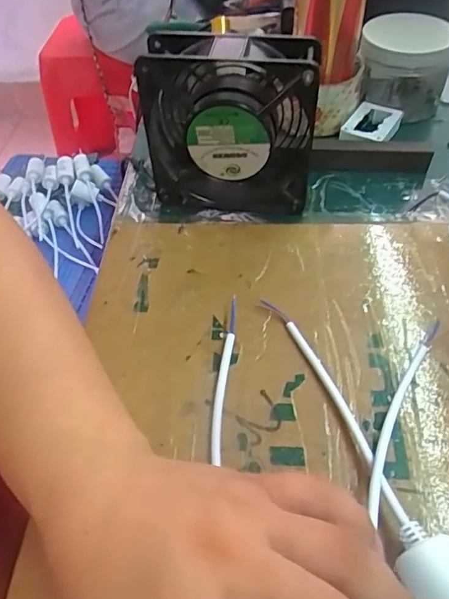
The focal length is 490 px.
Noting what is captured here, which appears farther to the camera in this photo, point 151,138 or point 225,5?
point 225,5

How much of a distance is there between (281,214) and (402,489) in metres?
0.222

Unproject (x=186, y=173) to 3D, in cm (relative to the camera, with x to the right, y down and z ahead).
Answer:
(-3.0, -10.1, 39.0)

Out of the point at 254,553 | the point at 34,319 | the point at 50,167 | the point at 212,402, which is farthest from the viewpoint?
the point at 50,167

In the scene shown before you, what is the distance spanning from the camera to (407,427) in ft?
0.876

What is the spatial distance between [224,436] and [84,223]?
0.649 metres

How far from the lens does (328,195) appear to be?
40.2 centimetres

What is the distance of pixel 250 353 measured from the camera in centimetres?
30.7

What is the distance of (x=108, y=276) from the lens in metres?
0.353

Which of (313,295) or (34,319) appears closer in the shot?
(34,319)

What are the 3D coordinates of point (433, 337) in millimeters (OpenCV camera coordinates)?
(130, 24, 301)

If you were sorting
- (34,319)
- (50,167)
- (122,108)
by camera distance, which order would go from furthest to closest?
(122,108)
(50,167)
(34,319)

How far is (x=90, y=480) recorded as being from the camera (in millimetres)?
200

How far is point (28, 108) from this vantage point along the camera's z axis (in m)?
1.865

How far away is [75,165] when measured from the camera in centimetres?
85.2

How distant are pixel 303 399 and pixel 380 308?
0.086 metres

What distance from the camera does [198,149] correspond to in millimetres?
358

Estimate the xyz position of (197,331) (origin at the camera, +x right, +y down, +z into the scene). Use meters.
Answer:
(-0.018, 0.021, 0.318)

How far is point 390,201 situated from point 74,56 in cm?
107.5

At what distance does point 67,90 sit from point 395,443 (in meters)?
1.279

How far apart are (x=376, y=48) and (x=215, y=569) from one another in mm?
420

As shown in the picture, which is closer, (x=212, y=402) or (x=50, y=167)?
(x=212, y=402)

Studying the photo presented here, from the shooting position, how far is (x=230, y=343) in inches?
11.81
